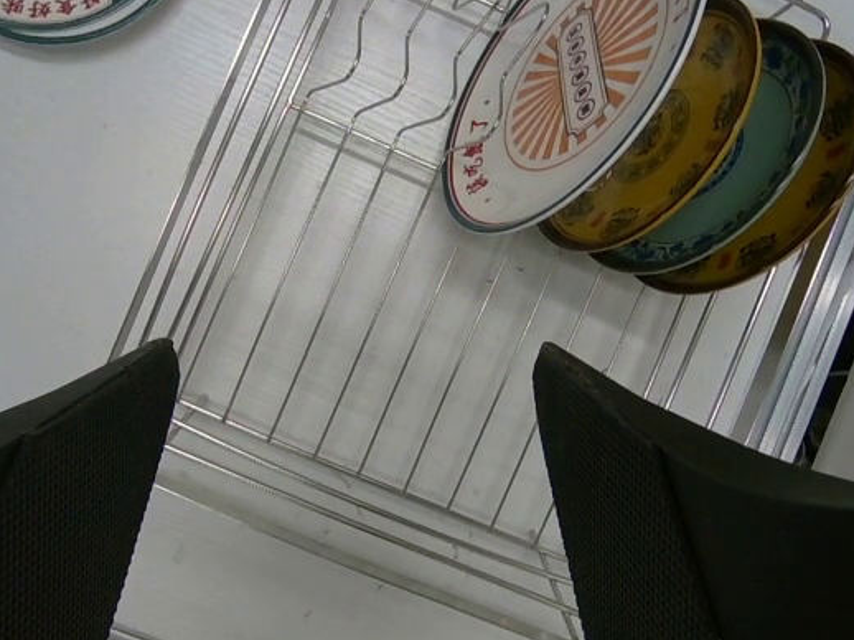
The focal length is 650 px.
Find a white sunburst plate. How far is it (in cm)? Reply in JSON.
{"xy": [587, 51], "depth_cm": 32.5}
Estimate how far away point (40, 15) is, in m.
0.386
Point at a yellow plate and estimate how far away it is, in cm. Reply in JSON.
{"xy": [686, 141], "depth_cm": 32.1}
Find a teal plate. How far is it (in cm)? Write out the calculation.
Position in the image: (778, 134)
Endpoints: (653, 273), (814, 45)
Size in the image = sqrt((814 - 653)^2 + (273 - 45)^2) = 279 px
Real size ≈ 12.9 cm
Distance = focal length * real size / size in the image = 650 * 12.9 / 279 = 30.1 cm
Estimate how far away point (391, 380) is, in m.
0.422
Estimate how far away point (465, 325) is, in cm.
42.4
